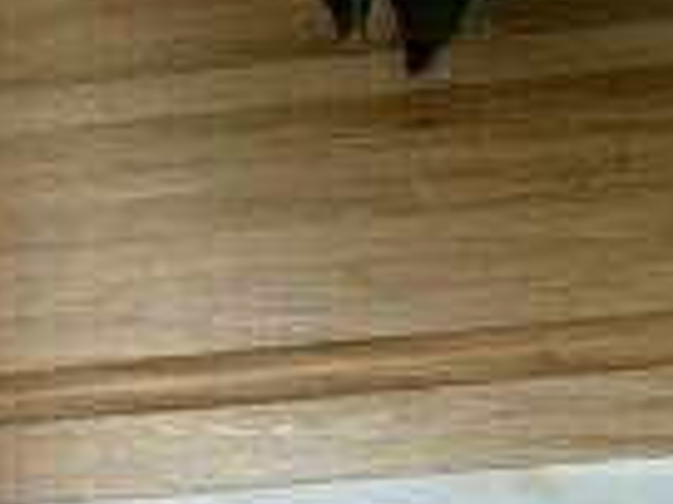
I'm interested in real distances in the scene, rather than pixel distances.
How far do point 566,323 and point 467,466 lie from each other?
0.100 feet

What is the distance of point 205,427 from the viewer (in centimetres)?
27.3

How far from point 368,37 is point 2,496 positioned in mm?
106

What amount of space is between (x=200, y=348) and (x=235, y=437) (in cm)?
1.7

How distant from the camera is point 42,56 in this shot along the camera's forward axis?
0.28m

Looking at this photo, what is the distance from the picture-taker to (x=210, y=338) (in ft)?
0.90

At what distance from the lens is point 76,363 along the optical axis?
0.896ft

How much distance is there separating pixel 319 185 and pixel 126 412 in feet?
0.18

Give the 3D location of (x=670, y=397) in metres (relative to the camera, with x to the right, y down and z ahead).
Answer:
(0.057, 0.025, 0.276)

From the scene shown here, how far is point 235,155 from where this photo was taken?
0.905ft

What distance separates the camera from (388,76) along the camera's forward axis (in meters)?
0.28

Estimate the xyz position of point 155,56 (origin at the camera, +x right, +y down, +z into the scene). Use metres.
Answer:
(-0.032, -0.035, 0.276)

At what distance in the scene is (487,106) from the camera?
0.28 metres

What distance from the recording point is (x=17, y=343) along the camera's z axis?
273mm

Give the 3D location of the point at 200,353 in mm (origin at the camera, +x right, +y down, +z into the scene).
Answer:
(-24, 18, 274)

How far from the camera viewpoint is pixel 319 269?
275mm

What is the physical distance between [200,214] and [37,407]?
0.151 ft

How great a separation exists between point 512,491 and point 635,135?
0.222 feet
